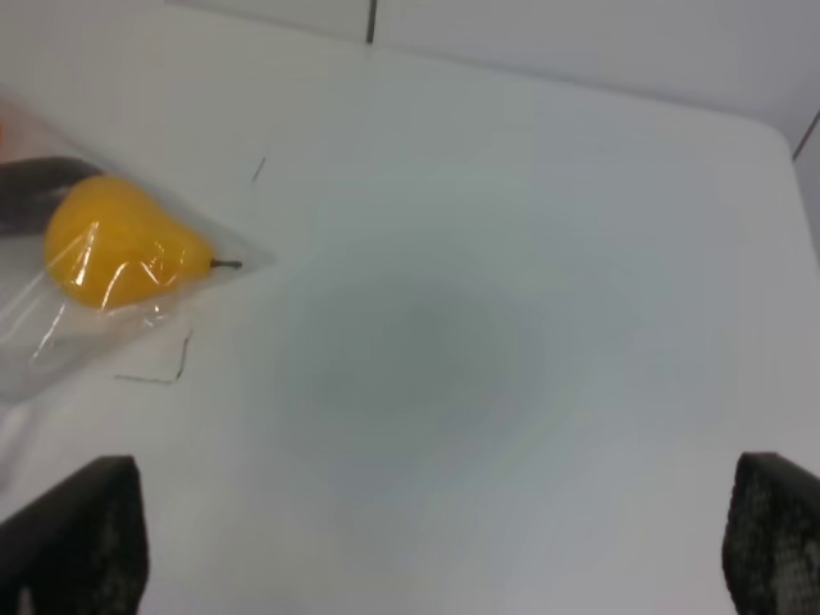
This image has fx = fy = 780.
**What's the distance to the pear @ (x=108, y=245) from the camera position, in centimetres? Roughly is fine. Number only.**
47

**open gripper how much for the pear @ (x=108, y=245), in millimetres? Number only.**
83

